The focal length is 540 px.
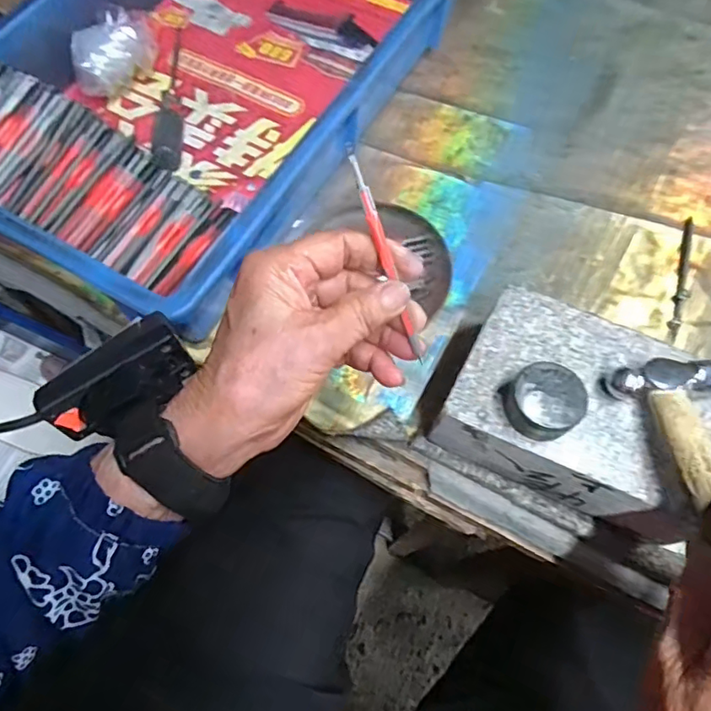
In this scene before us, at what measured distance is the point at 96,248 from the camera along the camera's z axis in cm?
39.3

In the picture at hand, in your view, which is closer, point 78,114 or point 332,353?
point 332,353

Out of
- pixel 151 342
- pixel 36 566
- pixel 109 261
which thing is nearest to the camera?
pixel 36 566

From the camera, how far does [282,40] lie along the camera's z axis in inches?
19.99

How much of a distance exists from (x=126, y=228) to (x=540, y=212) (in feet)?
1.047

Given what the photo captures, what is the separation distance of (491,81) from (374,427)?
0.342 meters

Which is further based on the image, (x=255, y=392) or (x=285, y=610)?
(x=285, y=610)

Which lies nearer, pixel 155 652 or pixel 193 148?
pixel 155 652

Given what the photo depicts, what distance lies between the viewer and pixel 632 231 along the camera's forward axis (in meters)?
0.428

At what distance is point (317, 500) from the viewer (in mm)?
393

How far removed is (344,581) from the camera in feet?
1.307

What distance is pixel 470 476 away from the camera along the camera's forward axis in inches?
13.68

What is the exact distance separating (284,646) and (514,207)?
0.367 metres

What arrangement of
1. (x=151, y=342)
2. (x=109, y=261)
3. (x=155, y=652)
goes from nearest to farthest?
(x=151, y=342) → (x=155, y=652) → (x=109, y=261)

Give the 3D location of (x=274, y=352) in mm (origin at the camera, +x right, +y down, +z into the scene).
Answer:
(-34, -1, 224)

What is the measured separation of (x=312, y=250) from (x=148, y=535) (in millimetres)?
149

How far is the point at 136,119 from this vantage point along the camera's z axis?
1.542 feet

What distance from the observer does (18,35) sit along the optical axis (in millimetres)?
411

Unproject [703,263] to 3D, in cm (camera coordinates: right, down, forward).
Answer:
(25.2, -6.6, 41.1)

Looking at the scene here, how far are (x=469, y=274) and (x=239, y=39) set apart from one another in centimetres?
32.1

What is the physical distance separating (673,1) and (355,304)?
20.66 inches

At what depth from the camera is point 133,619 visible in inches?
13.33

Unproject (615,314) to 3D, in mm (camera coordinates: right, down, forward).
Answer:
(184, -29, 398)
